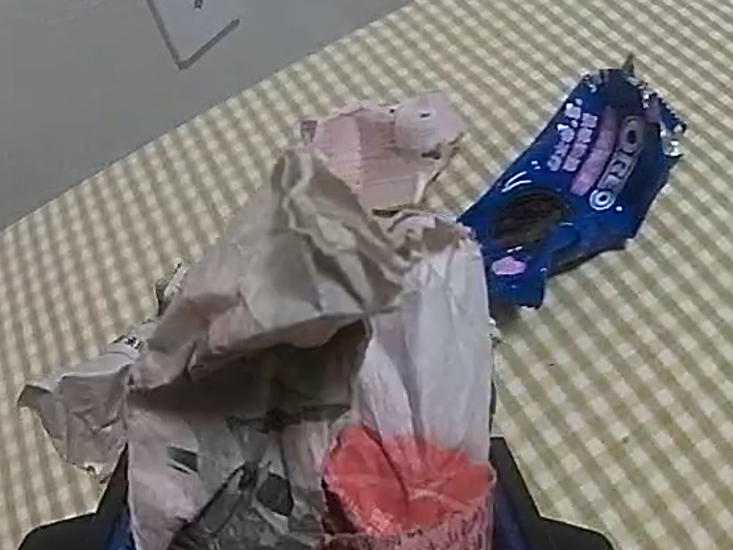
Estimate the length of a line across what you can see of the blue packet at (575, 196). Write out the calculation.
Physical span: about 5.4 cm
Edge pixels: (524, 151), (626, 241)
Span in pixels = sqrt((626 - 524)^2 + (241 - 151)^2) = 136 px
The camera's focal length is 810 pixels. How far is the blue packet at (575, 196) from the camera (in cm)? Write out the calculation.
Distance from the camera = focal length * physical span / span in pixels = 810 * 5.4 / 136 = 32.2 cm
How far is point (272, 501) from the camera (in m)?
0.093
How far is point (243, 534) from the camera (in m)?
0.093
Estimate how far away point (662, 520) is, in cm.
23.8
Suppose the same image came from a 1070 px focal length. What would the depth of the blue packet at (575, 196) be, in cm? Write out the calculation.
Distance from the camera = focal length * physical span / span in pixels = 1070 * 5.4 / 136 = 42.5 cm
